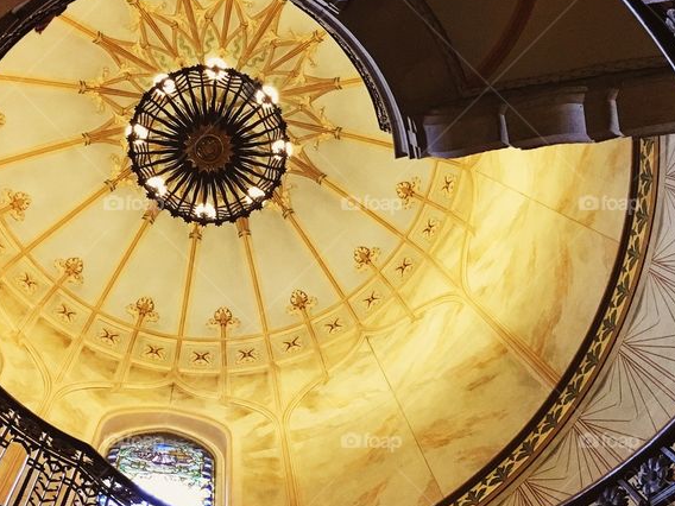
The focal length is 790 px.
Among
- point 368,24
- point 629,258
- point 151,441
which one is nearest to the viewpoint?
point 368,24

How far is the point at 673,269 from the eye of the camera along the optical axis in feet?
32.7

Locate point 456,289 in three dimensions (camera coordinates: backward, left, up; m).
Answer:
(-13.71, -2.08, -0.63)

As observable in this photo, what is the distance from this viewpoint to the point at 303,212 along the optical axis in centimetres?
1567

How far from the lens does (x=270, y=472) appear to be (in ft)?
41.1

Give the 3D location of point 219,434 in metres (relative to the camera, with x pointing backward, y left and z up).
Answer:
(-13.46, 2.02, -3.10)

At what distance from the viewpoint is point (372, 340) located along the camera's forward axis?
47.2ft

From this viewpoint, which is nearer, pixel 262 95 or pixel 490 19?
pixel 490 19

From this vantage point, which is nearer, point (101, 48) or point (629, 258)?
point (629, 258)

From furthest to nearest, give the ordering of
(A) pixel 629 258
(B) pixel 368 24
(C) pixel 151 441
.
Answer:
(C) pixel 151 441 → (A) pixel 629 258 → (B) pixel 368 24

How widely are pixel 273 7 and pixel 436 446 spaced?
27.2 ft

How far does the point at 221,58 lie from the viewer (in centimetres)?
1445

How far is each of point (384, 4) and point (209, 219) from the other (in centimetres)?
812

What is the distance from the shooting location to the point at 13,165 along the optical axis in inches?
571

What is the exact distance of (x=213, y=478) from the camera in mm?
12426

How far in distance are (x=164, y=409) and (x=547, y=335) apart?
21.7 feet

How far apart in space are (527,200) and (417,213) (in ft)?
8.46

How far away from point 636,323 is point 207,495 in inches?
264

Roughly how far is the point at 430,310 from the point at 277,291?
3.28 metres

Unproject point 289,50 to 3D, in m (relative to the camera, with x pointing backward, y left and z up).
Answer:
(-14.97, 0.90, 3.79)

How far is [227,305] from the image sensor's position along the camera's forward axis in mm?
15584

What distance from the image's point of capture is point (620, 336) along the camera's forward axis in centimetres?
1051

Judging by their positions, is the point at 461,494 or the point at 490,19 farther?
the point at 461,494
